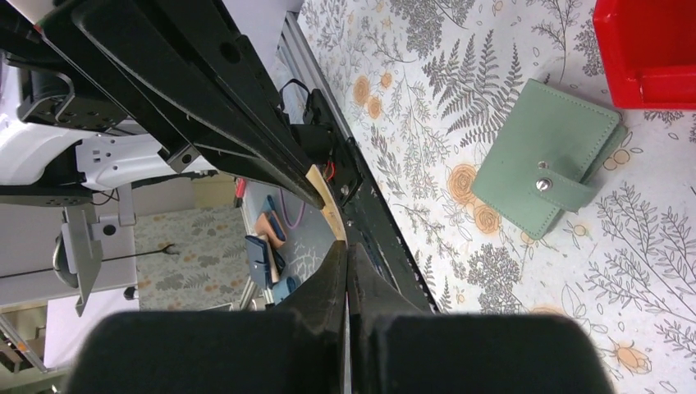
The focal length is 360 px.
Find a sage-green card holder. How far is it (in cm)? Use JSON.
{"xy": [561, 133], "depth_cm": 25.1}
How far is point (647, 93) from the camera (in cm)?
19.0
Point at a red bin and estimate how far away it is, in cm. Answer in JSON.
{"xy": [643, 28], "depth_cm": 18.2}
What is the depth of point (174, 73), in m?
0.149
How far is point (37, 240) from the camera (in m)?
1.892
